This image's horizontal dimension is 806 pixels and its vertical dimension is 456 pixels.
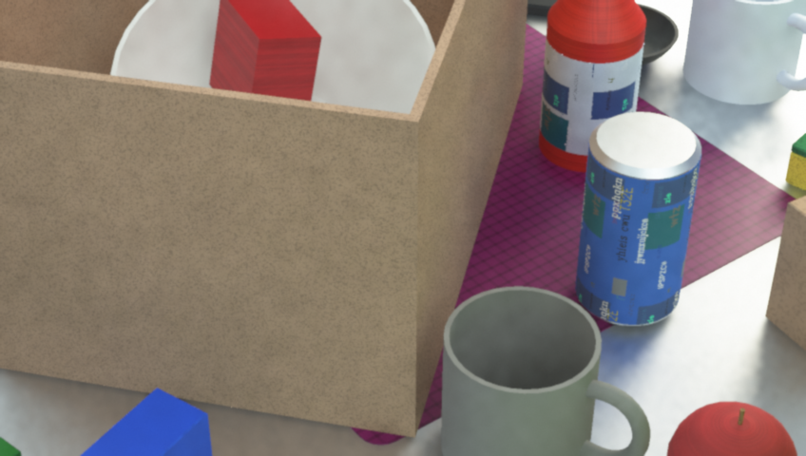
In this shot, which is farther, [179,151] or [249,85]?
[249,85]

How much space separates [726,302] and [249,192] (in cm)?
34.4

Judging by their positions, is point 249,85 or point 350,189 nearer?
point 350,189

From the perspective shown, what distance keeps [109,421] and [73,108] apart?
20.3 cm

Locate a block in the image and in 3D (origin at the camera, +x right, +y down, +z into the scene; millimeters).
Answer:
[264,49], at (-82, -105, 899)

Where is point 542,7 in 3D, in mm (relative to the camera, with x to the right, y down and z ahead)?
(113, -180, 1238)

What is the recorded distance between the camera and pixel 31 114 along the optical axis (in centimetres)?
79.0

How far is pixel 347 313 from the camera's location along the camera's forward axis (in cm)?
82.6

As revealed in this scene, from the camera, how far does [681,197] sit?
35.01 inches

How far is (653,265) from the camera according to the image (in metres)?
0.914

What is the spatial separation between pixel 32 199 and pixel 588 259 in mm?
335

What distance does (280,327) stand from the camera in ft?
2.769

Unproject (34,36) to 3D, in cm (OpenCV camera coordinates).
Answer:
(-21.7, -11.3, 89.4)

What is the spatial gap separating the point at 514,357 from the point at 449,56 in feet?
0.622

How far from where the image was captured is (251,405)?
889 mm

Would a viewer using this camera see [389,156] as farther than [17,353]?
No

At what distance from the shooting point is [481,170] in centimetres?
99.6

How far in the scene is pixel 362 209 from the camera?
779mm
